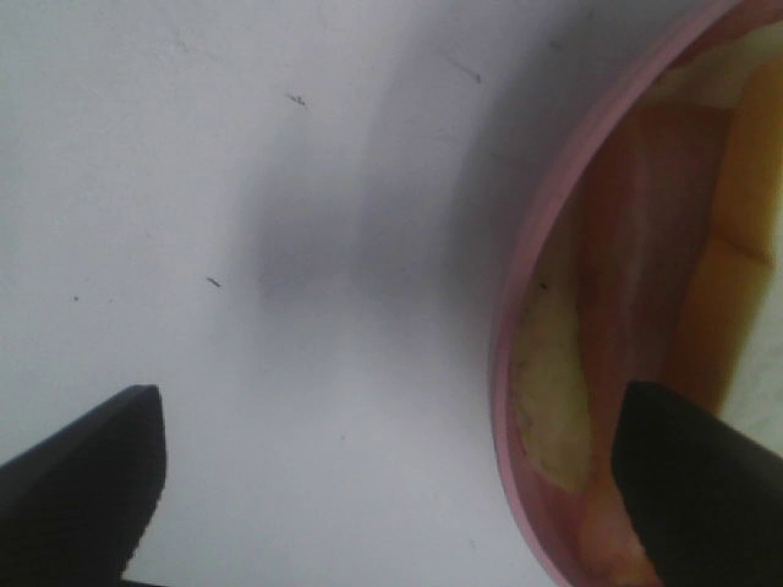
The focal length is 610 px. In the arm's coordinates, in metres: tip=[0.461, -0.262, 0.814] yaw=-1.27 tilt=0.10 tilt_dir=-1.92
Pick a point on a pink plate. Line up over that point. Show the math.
Pink plate: pixel (520, 332)
Spot straight below the gripper: (371, 290)
Offset right in the picture ≈ 0.038 m
Offset up in the picture ≈ -0.005 m
Picture right, in the arm's axes = (cos(yaw), sin(yaw)) = (cos(-1.27), sin(-1.27)) = (0.296, -0.955)
Picture up, in the arm's axes = (-sin(yaw), cos(yaw)) = (0.955, 0.296)
Move = offset right × picture right + offset up × picture up = 0.038 × (0.296, -0.955) + (-0.005) × (0.955, 0.296) = (0.006, -0.038) m
Target = tip + move = (0.461, -0.262) + (0.006, -0.038) = (0.467, -0.300) m
Length of the move = √(0.006² + (-0.038)²) = 0.038 m
Lined up already (within 0.02 m)? 0.038 ≥ 0.02, so no
